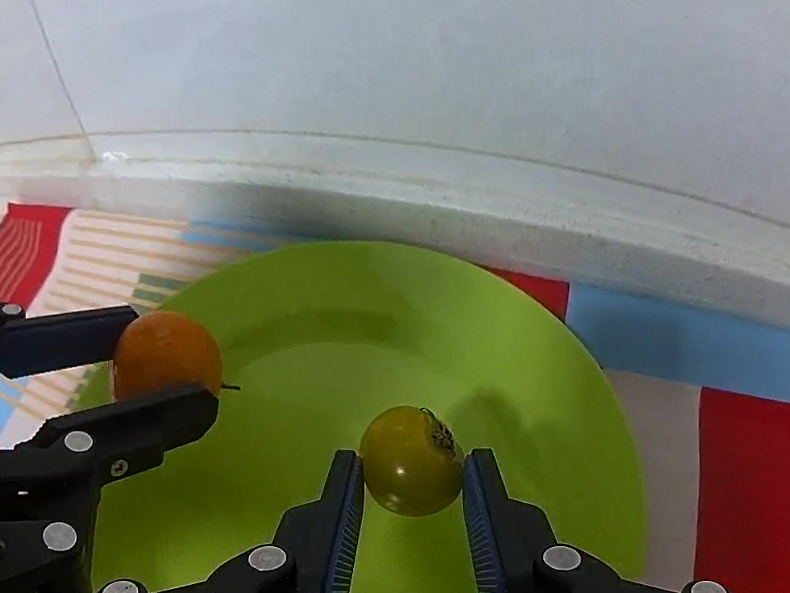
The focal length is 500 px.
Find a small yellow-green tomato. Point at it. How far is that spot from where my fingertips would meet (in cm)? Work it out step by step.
Where the fingertips would meet: at (416, 467), depth: about 12.9 cm
Small yellow-green tomato: at (412, 460), depth: about 11.4 cm
Ahead = object depth - fingertip depth = 11.4 - 12.9 = -1.5 cm
Right of the fingertips: about -0.1 cm
Down from the fingertips: about -0.6 cm
Straight-line distance = sqrt(ahead^2 + right^2 + down^2) = sqrt((-1.5)^2 + (-0.1)^2 + (-0.6)^2) = 1.6 cm
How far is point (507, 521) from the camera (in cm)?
8.4
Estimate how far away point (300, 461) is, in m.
0.174
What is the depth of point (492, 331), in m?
0.190
